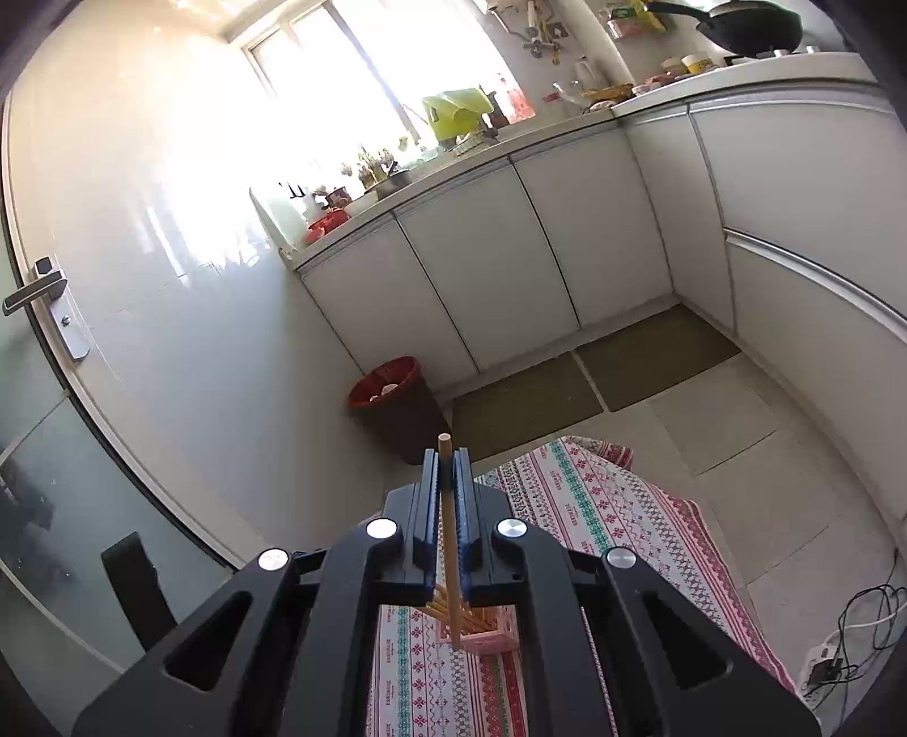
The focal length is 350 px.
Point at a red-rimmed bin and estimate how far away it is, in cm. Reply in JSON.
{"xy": [407, 420], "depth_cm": 106.6}
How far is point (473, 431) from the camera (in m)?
1.16
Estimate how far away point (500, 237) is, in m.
1.02
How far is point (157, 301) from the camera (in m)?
0.54
